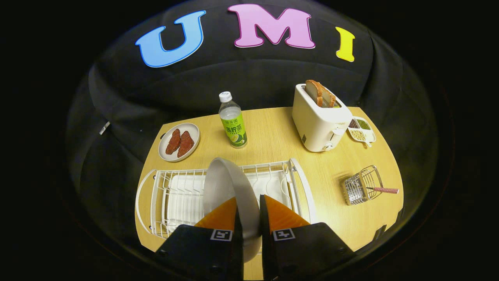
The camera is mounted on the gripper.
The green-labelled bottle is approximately 6 centimeters in width.
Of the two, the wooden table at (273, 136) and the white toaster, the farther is the wooden table.
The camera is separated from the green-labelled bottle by 32 centimeters.
